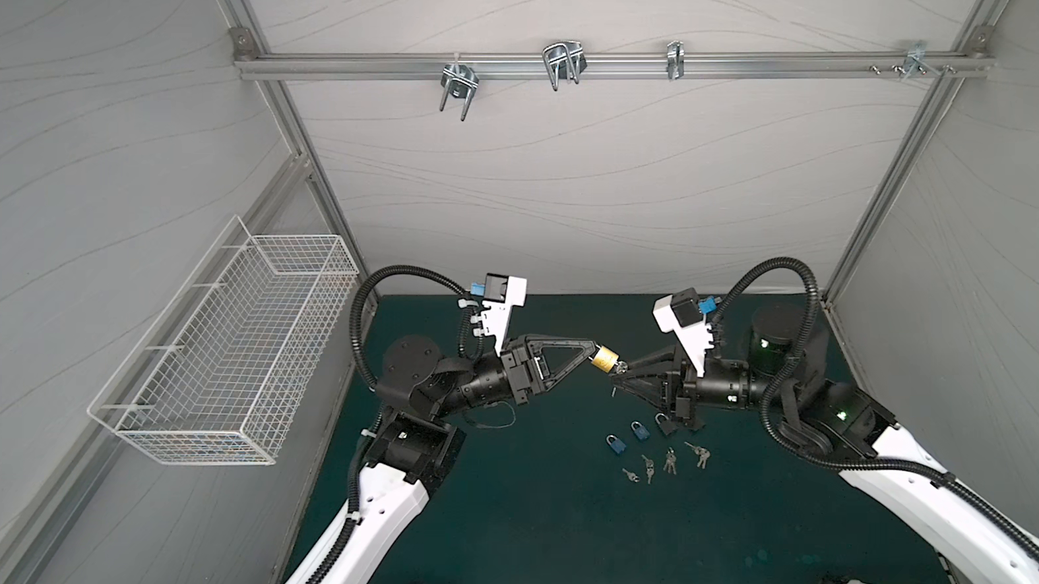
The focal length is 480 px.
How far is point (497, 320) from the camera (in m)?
0.550
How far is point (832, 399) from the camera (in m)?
0.494
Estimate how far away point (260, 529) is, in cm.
82.9
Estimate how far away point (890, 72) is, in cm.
81.1
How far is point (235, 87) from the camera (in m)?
0.792
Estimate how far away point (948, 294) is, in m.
0.882
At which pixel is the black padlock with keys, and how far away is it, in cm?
(668, 427), 100.0 cm
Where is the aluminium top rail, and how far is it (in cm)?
(247, 63), 78.2 cm
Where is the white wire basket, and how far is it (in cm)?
(217, 378), 68.8 cm
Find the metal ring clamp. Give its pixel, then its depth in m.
(673, 62), 0.798 m
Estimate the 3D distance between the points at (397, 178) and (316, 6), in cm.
30.8
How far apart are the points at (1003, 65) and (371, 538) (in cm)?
114.0
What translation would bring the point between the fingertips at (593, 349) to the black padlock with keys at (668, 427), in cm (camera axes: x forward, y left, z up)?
43.0, -16.3, -16.9
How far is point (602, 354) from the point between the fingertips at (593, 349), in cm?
1.3
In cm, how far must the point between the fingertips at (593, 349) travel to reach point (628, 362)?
4.6
